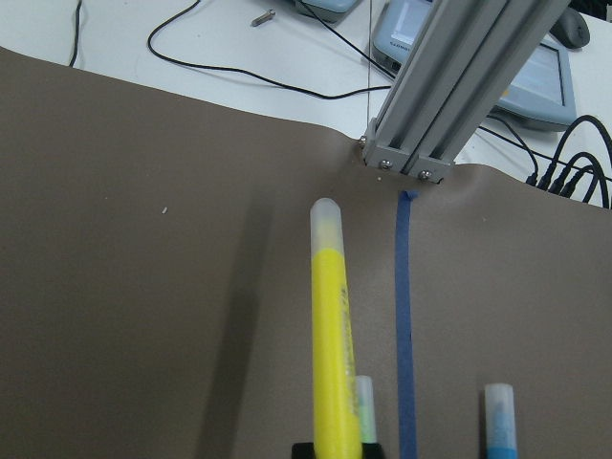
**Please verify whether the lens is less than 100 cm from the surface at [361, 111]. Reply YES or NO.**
YES

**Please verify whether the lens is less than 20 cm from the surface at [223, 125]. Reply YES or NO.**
NO

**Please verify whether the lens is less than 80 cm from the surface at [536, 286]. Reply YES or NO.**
YES

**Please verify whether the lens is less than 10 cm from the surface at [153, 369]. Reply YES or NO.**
NO

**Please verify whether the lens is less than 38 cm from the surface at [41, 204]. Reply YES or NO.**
YES

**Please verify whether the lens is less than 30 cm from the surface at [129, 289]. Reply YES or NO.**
YES

